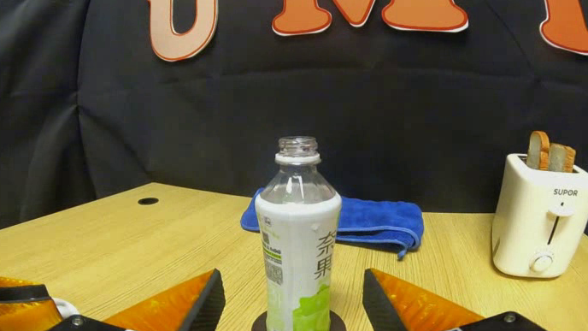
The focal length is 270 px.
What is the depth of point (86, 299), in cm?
23.3
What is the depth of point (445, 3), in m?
0.350
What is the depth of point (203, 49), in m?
0.560
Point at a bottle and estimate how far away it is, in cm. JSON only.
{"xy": [297, 204], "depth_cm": 16.4}
